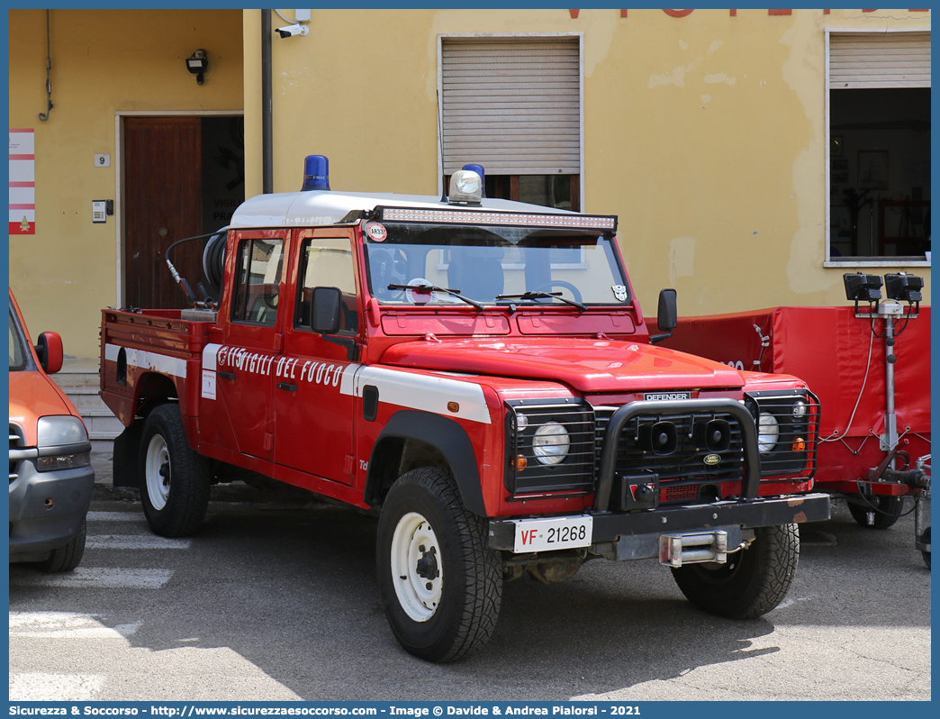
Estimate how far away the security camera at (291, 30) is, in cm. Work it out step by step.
Endpoints: (275, 32), (308, 28)
Actual size ≈ 33.4 cm
Size in pixels = √((308 − 275)² + (32 − 28)²) = 33 px
Focal length ≈ 980 px
Distance = focal length × actual size / size in pixels = 980 × 33.4 / 33 = 991.9 cm
